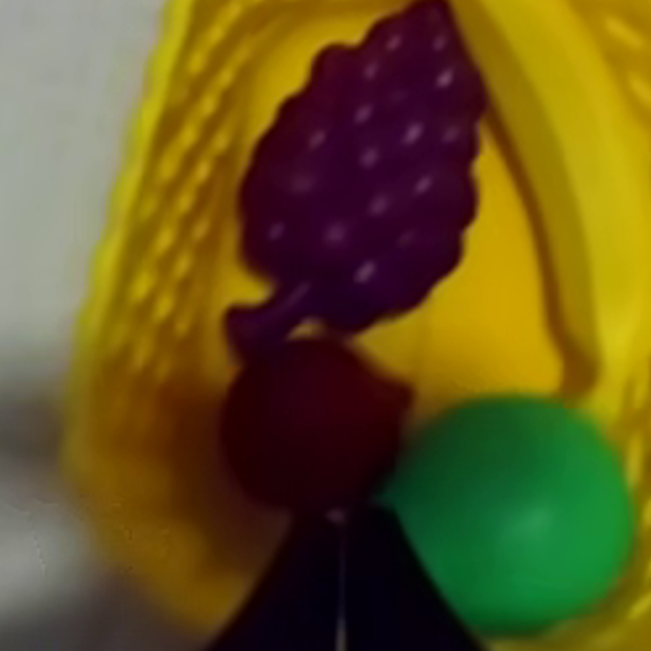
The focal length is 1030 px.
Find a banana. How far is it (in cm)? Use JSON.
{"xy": [570, 125], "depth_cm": 29.3}
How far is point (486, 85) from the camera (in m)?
0.30
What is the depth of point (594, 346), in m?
0.29
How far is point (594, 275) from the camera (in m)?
0.29
